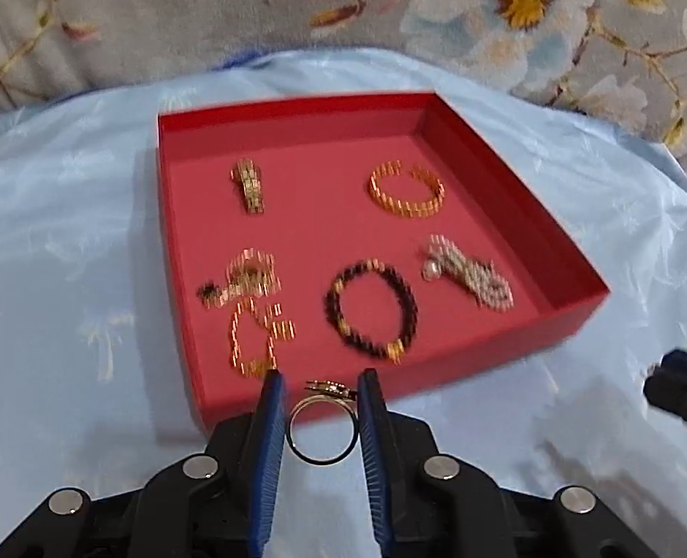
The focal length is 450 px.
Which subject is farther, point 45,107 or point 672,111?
point 672,111

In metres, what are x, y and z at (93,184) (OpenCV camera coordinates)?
(-0.194, -0.073, 0.304)

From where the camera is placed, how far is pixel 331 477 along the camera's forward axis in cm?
19.9

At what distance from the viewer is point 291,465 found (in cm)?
20.1

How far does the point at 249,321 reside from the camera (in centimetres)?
25.2

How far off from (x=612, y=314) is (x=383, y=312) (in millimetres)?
198

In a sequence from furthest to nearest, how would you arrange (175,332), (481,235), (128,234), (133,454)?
1. (481,235)
2. (128,234)
3. (175,332)
4. (133,454)

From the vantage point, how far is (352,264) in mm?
294

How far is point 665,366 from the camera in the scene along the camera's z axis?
0.551ft

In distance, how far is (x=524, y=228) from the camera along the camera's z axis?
1.009ft

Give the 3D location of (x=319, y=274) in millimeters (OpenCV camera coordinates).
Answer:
(-15, -3, 284)

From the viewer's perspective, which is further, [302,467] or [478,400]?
[478,400]

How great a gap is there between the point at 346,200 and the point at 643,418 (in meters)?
0.271

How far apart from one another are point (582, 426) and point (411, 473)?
0.217 meters

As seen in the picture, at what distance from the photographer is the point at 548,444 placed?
228 millimetres

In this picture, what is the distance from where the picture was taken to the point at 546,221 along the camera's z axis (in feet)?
0.935

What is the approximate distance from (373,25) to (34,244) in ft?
1.206
